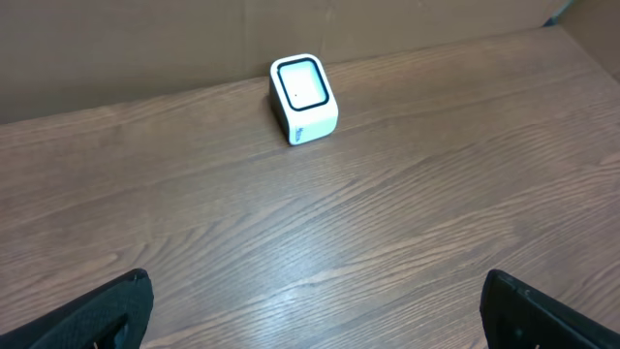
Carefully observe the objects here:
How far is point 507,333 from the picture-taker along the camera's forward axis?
0.256ft

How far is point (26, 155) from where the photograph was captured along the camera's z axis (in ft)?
1.52

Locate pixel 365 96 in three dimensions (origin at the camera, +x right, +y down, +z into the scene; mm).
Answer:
(108, -156, 622)

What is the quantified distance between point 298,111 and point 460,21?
0.46 metres

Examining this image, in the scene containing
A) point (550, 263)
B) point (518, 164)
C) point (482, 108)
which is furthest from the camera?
point (482, 108)

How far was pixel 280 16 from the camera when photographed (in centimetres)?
51.1

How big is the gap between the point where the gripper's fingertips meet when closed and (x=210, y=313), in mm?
368

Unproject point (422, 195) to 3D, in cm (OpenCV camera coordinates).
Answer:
(19.1, 3.4, 53.9)

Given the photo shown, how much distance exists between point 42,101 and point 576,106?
1056 millimetres

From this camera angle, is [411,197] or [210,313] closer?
[210,313]

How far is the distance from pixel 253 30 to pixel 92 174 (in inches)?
13.12

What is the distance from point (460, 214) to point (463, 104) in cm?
25.6

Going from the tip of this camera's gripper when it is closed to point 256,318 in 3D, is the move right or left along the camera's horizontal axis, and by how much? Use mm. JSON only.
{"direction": "left", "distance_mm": 71}

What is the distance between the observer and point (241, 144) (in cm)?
52.8

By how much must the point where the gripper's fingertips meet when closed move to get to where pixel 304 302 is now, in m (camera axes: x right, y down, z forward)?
(-0.008, 0.141, 0.336)

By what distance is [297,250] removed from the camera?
463 millimetres

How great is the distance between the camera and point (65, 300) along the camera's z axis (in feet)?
1.27

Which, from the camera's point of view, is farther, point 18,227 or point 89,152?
point 89,152

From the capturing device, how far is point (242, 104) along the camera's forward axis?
1.856ft

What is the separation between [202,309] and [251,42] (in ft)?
1.38

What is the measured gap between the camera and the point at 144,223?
1.461 ft

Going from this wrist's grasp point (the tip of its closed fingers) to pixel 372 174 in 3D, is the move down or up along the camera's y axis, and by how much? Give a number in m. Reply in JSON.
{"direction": "up", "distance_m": 0.035}

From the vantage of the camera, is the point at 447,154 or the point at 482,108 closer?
the point at 447,154

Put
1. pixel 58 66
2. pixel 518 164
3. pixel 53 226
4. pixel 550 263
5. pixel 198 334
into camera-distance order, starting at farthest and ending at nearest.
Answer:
1. pixel 518 164
2. pixel 550 263
3. pixel 58 66
4. pixel 53 226
5. pixel 198 334

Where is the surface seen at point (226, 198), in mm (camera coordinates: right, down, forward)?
(-130, 34, 481)

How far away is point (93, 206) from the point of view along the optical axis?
1.455 feet
